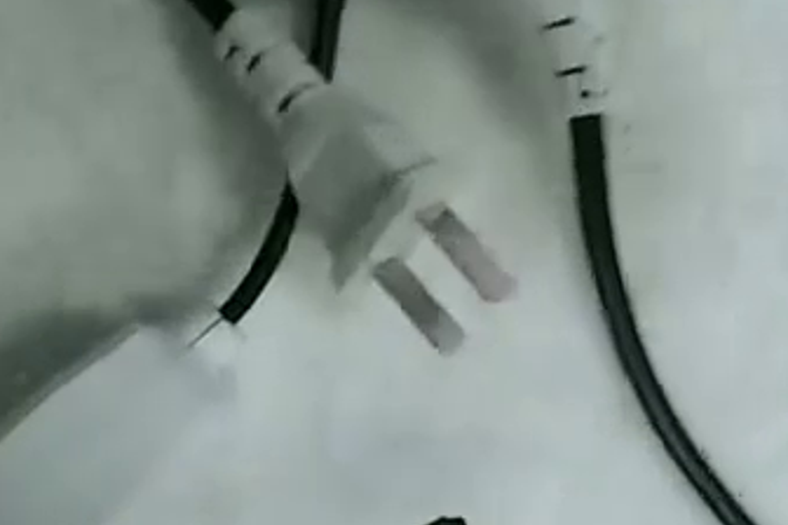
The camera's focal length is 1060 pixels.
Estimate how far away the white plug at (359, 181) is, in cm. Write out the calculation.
True size ≈ 5.6 cm
Edge pixels: (250, 12), (461, 339)
Apparent size = √((461 - 250)² + (339 - 12)²) = 389 px
Depth = focal length · true size / apparent size = 1060 · 5.6 / 389 = 15.3 cm
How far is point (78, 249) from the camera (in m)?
0.16
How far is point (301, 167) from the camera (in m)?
0.15
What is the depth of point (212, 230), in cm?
16.5
